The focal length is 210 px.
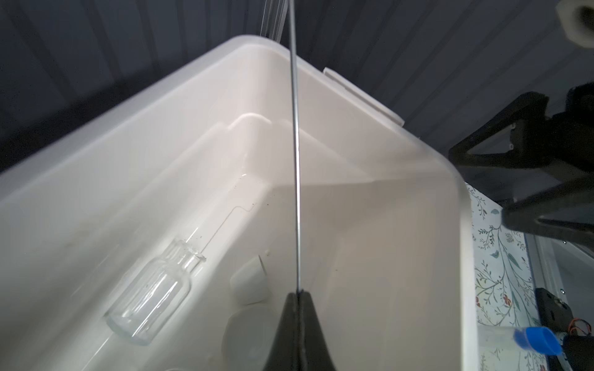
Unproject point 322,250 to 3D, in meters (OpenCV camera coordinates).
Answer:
(0.036, 0.087, 0.298)

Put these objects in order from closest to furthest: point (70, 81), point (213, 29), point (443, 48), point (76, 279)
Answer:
1. point (76, 279)
2. point (70, 81)
3. point (213, 29)
4. point (443, 48)

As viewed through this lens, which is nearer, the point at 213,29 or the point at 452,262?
the point at 452,262

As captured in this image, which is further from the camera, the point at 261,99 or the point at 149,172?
the point at 261,99

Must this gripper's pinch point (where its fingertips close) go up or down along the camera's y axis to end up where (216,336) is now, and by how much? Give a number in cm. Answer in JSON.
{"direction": "down", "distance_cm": 9.5}

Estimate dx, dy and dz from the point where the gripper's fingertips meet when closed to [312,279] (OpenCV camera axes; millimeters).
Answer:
(21, 65, 181)

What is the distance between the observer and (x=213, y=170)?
9.01 inches

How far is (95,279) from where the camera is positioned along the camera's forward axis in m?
0.146

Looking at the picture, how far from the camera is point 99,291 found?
0.512ft

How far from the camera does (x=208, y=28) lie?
1.180ft

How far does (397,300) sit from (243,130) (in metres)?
0.217

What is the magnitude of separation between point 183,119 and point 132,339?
0.585 ft

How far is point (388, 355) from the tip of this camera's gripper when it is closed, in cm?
11.3

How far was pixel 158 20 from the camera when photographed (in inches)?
10.90

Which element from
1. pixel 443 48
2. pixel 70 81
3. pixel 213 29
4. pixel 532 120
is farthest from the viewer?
pixel 443 48

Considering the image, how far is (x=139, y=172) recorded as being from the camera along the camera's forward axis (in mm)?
136

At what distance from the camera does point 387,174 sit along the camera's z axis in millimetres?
214

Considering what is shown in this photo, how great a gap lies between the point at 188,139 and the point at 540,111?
294 mm

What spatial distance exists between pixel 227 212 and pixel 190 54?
0.271 meters

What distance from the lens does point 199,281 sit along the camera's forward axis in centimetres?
23.3

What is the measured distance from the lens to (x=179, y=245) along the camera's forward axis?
229 millimetres

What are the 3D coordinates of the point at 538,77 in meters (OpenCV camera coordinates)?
(0.419, -0.177, 0.362)

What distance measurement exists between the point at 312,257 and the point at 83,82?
1.116 feet

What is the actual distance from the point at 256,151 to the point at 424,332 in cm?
23.6

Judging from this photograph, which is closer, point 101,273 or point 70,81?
point 101,273

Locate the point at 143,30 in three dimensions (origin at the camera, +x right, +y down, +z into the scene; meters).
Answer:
(-0.197, -0.187, 0.267)

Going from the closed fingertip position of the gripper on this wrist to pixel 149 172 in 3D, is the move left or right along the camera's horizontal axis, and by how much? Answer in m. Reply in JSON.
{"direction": "left", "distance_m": 0.101}
